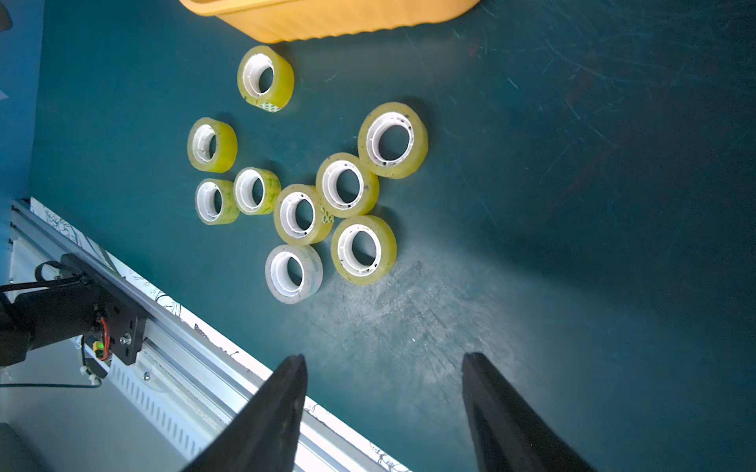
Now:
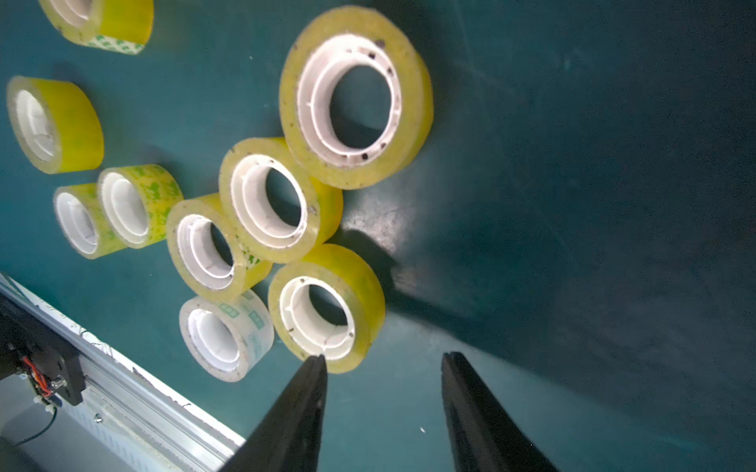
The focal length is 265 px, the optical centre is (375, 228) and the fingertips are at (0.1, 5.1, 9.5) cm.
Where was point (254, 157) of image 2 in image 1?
[339, 162]
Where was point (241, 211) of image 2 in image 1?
[325, 190]
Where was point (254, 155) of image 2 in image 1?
[340, 161]
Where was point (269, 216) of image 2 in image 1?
[337, 197]
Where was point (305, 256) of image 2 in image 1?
[358, 213]
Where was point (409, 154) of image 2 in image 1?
[416, 162]
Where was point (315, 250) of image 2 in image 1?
[364, 211]
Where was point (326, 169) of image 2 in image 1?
[376, 167]
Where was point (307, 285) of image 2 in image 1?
[356, 231]
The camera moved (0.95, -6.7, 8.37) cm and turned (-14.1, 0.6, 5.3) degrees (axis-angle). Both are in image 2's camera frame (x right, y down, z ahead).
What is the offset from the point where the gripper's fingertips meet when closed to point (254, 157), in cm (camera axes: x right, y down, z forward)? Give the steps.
Match in image 1: (339, 162)
Lens distortion: small
Without the rotation = (339, 162) rotated by (14.1, -0.6, -5.3) degrees = (323, 91)
Disparity in x = 323 - 254 = 69 px
Pixels from centre = 323 - 375 = -52 px
Depth = (focal length * move right - pixels from centre * move ahead) / disparity = (265 * 0.95 - (-52) * 8.37) / 69 = (251.75 - (-435.24)) / 69 = 686.99 / 69 = 10.0 cm
Right of the camera ≈ -4.6 cm
Down from the camera ≈ -2.5 cm
From the fingertips = (right, down, depth) - fingertips = (-4.6, -2.5, 10.0) - (0.1, 5.1, 9.5) = (-4.7, -7.6, 0.5) cm
If I closed now, would that point be between the fingertips? no
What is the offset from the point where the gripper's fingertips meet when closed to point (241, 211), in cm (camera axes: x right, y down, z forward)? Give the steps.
Match in image 1: (325, 190)
Lens distortion: small
Without the rotation = (325, 190) rotated by (14.1, -0.6, -5.3) degrees = (312, 125)
Disparity in y = 125 - 211 = -86 px
Pixels from centre = 125 - 228 = -103 px
Depth = (focal length * move down - pixels from centre * move ahead) / disparity = (265 * (-6.7) - (-103) * 8.37) / (-86) = (-1775.5 - (-862.11)) / (-86) = -913.39 / (-86) = 10.6 cm
Right of the camera = (x - centre x) * depth / focal length = (241 - 375) * 10.6 / 265 = -5.4 cm
Down from the camera = (y - centre y) * depth / focal length = (211 - 228) * 10.6 / 265 = -0.7 cm
From the fingertips = (right, down, depth) - fingertips = (-5.4, -0.7, 10.6) - (0.1, 5.1, 9.5) = (-5.5, -5.8, 1.1) cm
If I closed now, would that point be between the fingertips? no
